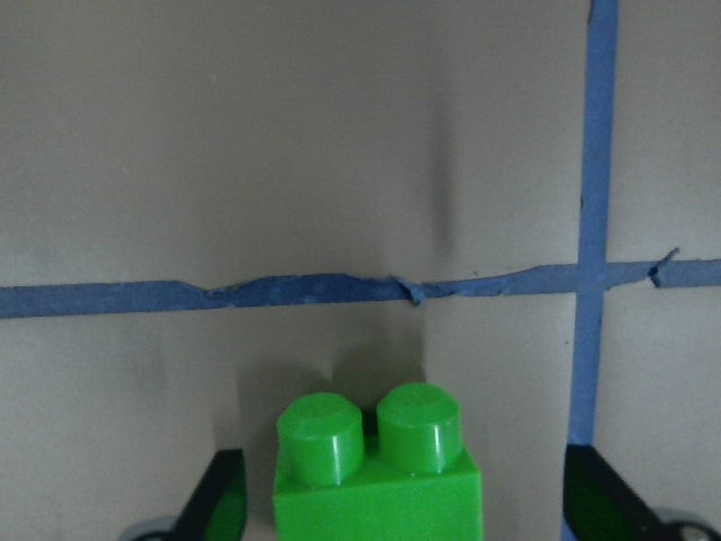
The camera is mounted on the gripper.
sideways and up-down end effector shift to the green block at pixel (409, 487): right: 2 millimeters / down: 6 millimeters
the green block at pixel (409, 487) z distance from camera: 156 millimeters
